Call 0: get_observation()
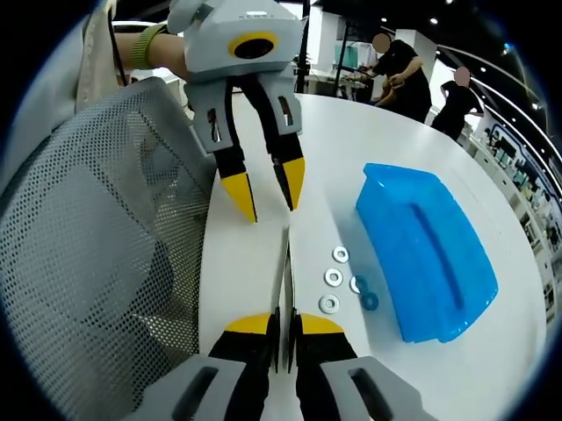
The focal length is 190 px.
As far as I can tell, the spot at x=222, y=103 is 110 millimeters from the camera.
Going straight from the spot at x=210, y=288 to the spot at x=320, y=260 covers 91 millimeters.
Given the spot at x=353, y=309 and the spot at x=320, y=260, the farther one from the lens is the spot at x=320, y=260.
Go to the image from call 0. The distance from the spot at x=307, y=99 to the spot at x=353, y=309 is 604 millimeters.
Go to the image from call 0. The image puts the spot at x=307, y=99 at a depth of 501 millimeters.
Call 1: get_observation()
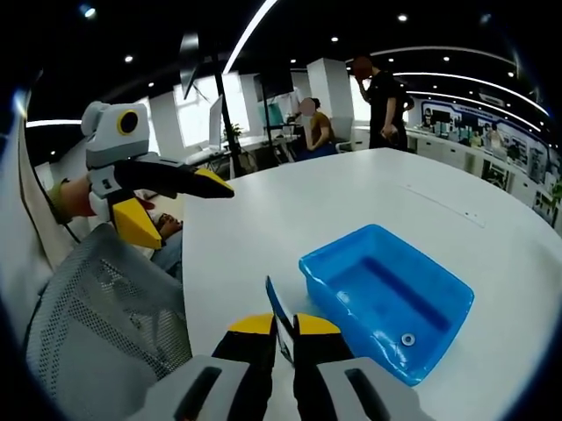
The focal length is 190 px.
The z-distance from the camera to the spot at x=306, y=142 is 2182 millimeters.
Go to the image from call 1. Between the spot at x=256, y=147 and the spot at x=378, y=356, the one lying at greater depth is the spot at x=256, y=147.
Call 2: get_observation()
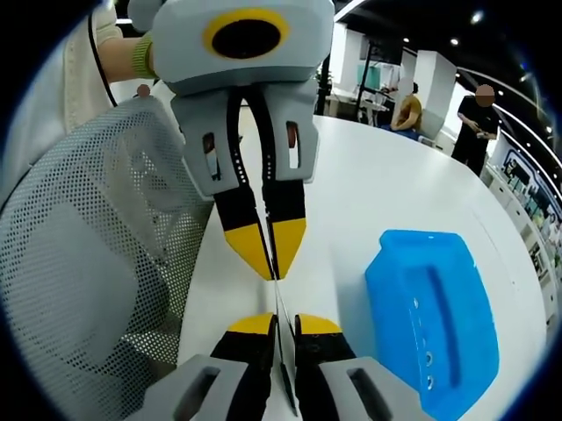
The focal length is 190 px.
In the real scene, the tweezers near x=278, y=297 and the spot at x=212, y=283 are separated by 56 millimeters, point to point.
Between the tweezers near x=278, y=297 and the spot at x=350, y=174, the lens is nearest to the tweezers near x=278, y=297.
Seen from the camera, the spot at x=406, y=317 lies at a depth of 87 millimeters.
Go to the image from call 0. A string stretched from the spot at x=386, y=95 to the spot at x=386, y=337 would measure 2275 millimeters.
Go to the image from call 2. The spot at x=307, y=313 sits 132 millimeters from the camera.
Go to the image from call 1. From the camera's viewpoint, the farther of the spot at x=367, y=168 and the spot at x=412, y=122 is the spot at x=412, y=122.
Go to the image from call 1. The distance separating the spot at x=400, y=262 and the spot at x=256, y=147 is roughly 2079 millimeters.
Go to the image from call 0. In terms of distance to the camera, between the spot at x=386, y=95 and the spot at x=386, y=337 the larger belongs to the spot at x=386, y=95.
